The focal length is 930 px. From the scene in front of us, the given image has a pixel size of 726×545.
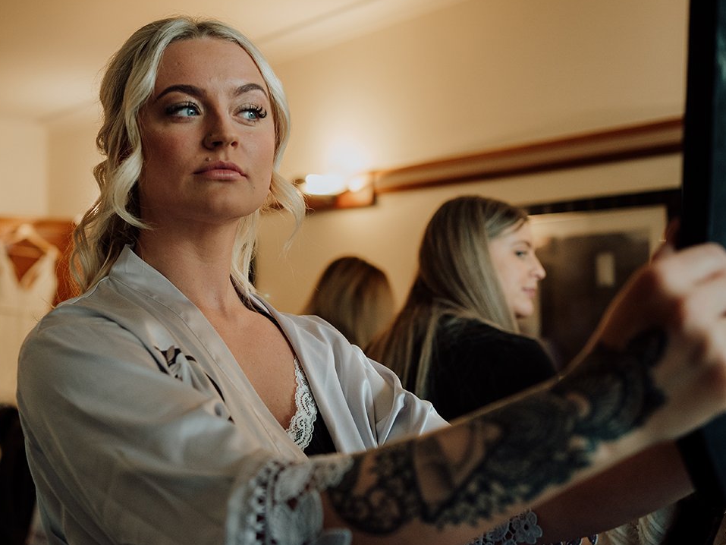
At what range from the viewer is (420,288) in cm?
249

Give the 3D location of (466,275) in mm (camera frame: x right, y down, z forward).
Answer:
(273, 9, 2439)

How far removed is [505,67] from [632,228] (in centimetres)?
100

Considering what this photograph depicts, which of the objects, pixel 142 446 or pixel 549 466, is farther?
pixel 142 446

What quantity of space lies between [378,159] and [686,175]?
4.36 meters

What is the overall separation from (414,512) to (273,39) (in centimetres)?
481

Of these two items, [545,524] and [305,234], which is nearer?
[545,524]

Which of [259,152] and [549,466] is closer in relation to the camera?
[549,466]

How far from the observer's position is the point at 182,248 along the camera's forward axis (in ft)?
4.09

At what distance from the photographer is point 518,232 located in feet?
8.52

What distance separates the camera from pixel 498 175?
13.8 feet

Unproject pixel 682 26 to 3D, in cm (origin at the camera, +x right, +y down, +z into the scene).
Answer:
(121, -93, 353)

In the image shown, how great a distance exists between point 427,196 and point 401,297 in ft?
1.82

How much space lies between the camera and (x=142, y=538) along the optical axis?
79 cm

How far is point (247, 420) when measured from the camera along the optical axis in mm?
1031

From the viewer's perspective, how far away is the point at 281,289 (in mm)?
5336

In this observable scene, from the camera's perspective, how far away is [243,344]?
126 cm

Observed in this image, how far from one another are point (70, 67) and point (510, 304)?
410cm

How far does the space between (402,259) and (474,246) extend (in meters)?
2.33

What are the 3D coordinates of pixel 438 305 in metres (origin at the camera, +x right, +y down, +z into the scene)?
(0.19, 0.08, 2.39)

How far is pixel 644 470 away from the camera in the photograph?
935 mm

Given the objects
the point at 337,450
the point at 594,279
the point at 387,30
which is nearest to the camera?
the point at 337,450

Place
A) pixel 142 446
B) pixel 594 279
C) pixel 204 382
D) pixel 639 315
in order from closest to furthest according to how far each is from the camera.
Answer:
pixel 639 315 < pixel 142 446 < pixel 204 382 < pixel 594 279
